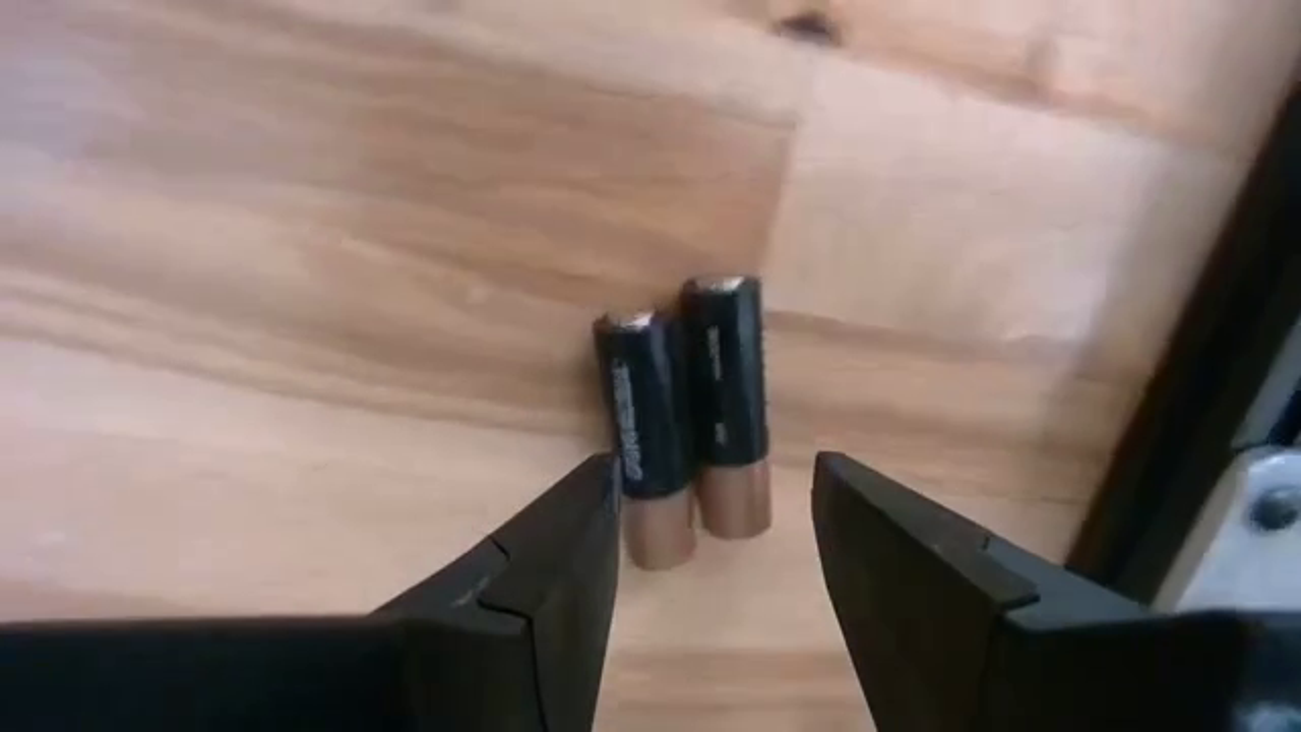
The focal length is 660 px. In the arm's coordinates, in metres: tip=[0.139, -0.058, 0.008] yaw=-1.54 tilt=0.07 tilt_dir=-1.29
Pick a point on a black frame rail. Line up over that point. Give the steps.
Black frame rail: at (1200, 430)
Going straight down, the gripper lands at: (710, 437)
Error right in the picture ~ 0.100 m
Error up in the picture ~ -0.001 m
Picture right, in the arm's axes = (cos(yaw), sin(yaw)) = (cos(-1.54), sin(-1.54)) = (0.031, -1.000)
Picture up, in the arm's axes = (-sin(yaw), cos(yaw)) = (1.000, 0.031)
Move = error right * picture right + error up * picture up = 0.100 * (0.031, -1.000) + (-0.001) * (1.000, 0.031) = (0.002, -0.100) m
Target = tip + move = (0.139, -0.058) + (0.002, -0.100) = (0.141, -0.158) m
Distance to move = sqrt(0.002**2 + (-0.100)**2) = 0.100 m
Lined up before moving (within 0.02 m)? 0.100 >= 0.02, so no
